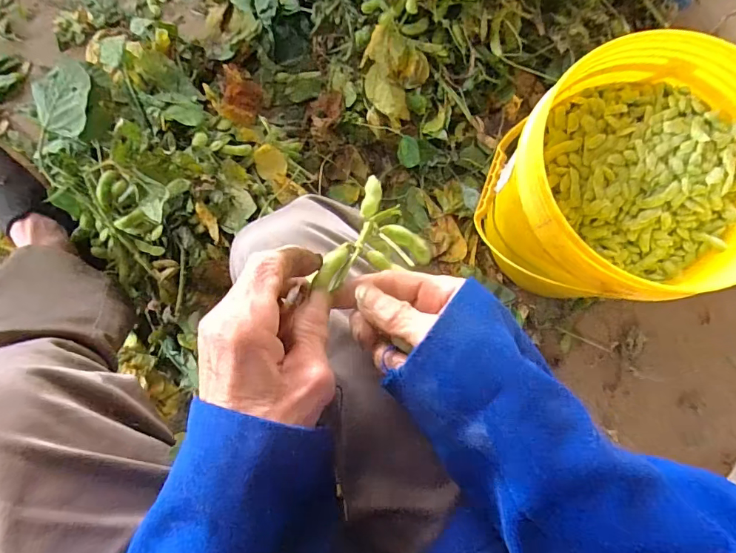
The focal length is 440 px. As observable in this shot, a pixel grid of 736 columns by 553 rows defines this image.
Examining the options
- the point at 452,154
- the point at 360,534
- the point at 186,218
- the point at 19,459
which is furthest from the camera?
the point at 452,154

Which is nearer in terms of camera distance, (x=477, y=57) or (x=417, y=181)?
(x=477, y=57)

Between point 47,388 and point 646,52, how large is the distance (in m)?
0.588

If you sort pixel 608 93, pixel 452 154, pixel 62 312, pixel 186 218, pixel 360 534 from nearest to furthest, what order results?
pixel 360 534, pixel 62 312, pixel 608 93, pixel 186 218, pixel 452 154

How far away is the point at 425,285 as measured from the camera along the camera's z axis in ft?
0.879

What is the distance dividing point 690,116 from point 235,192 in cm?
52.0

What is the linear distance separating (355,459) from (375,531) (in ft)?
0.186

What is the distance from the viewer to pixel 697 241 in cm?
48.4

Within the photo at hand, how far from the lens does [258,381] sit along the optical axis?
21.0 centimetres

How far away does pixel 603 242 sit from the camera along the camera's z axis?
0.503 m

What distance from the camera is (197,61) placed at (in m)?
0.672

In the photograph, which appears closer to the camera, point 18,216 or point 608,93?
point 608,93

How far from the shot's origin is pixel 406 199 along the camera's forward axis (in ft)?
2.203

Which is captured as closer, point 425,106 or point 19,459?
point 19,459

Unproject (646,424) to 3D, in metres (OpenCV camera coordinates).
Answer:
(0.395, 0.209, 0.626)

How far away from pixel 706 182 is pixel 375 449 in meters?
0.437

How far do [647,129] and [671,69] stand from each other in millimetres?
67

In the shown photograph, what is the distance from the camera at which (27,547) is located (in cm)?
25.7

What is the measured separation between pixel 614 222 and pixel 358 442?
0.381 meters

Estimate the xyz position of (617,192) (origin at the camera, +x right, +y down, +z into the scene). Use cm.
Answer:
(27.0, -9.1, 47.7)

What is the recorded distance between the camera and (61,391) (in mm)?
306

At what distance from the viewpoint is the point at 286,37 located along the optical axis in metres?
0.678

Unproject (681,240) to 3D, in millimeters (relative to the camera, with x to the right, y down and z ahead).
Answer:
(347, -40, 489)
